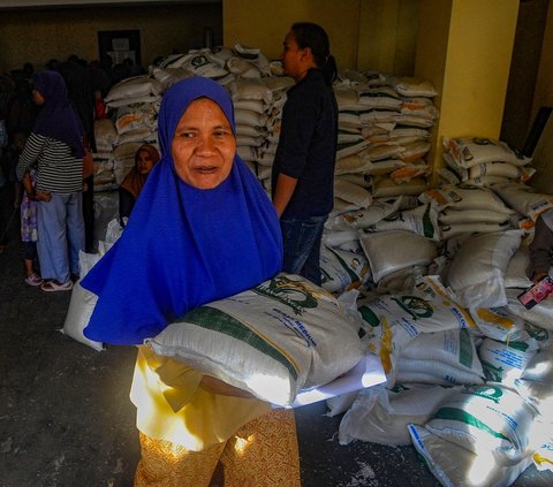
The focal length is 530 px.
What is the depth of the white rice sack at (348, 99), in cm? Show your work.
Opposite edges: (335, 88), (362, 109)
Actual size ≈ 23.2 cm
Size in the image = √((362 − 335)² + (109 − 88)²) = 34 px
Depth = focal length × actual size / size in the image = 530 × 23.2 / 34 = 361.6 cm
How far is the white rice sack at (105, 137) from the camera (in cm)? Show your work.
Opposite edges: (106, 118), (106, 152)
Actual size ≈ 25.1 cm
Size in the image = 152 − 118 = 34 px
Depth = focal length × actual size / size in the image = 530 × 25.1 / 34 = 391.3 cm
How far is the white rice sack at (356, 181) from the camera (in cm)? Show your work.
Opposite edges: (335, 176), (370, 183)
Actual size ≈ 24.9 cm
Size in the image = √((370 − 335)² + (183 − 176)²) = 36 px
Depth = focal length × actual size / size in the image = 530 × 24.9 / 36 = 366.6 cm
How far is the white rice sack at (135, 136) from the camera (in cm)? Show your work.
Opposite edges: (118, 137), (157, 134)
Actual size ≈ 29.4 cm
Size in the image = √((157 − 118)² + (137 − 134)²) = 39 px
Depth = focal length × actual size / size in the image = 530 × 29.4 / 39 = 399.5 cm
